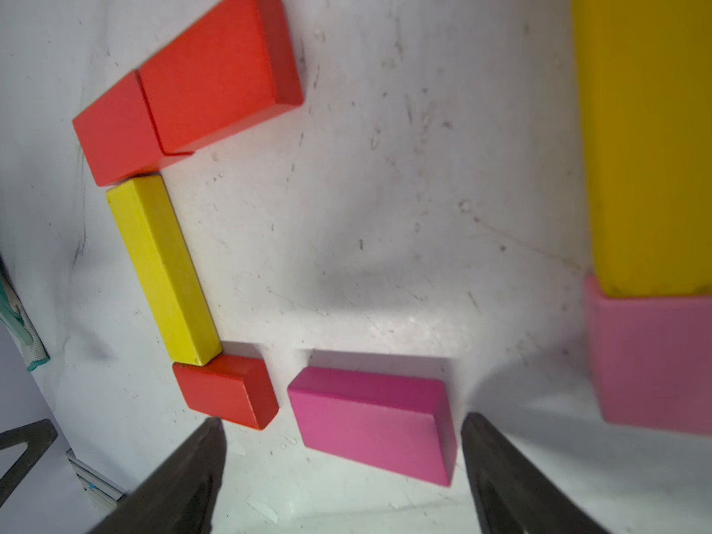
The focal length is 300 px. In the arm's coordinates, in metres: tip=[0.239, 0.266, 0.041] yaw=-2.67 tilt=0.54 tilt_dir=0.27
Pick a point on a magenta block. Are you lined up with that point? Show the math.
Magenta block: pixel (371, 421)
Going straight down, the gripper lands at: (362, 402)
Gap right in the image ≈ 0.004 m
Gap up in the image ≈ -0.005 m
Image right, in the arm's axes = (cos(yaw), sin(yaw)) = (cos(-2.67), sin(-2.67)) = (-0.891, -0.454)
Image up, in the arm's axes = (-sin(yaw), cos(yaw)) = (0.454, -0.891)
Move = gap right × image right + gap up × image up = 0.004 × (-0.891, -0.454) + (-0.005) × (0.454, -0.891) = (-0.006, 0.003) m
Goal = tip + move = (0.239, 0.266) + (-0.006, 0.003) = (0.233, 0.269) m
Length of the move = √((-0.006)² + 0.003²) = 0.007 m
Lined up (within 0.02 m)? 0.007 < 0.02, so yes
